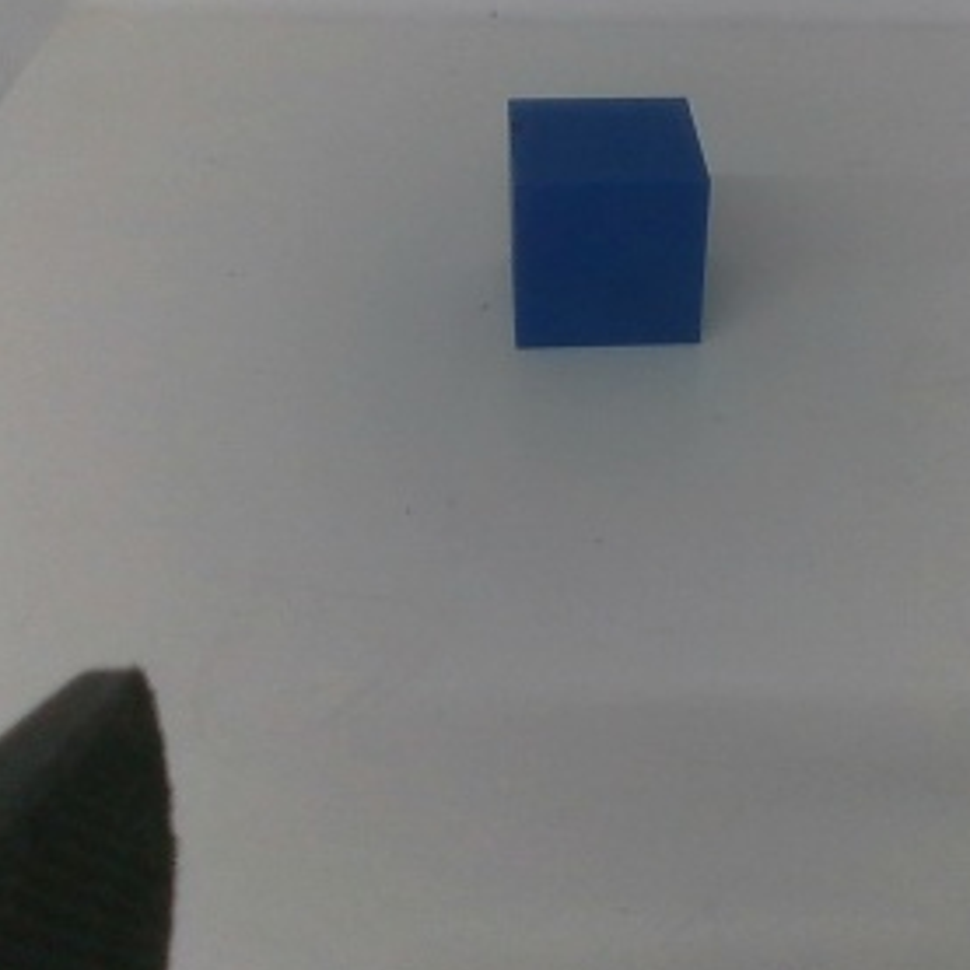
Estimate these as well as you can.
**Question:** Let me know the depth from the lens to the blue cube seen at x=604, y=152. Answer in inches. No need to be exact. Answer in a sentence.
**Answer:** The depth is 16 inches.

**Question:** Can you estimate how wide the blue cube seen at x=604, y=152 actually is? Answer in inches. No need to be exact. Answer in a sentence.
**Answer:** I'd put it at 2 inches.

